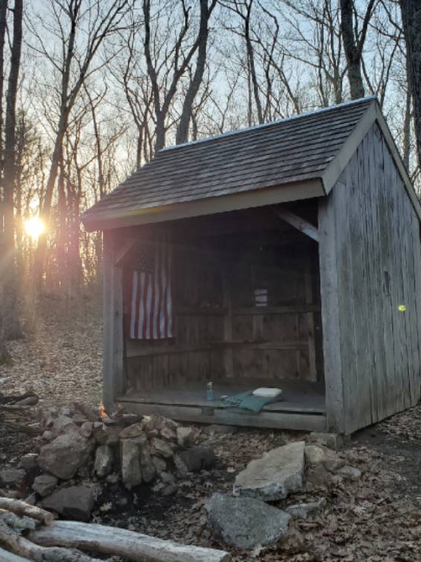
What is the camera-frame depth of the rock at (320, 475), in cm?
434.4
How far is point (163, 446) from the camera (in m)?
4.88
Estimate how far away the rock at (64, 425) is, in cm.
510.5
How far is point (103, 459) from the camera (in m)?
4.72
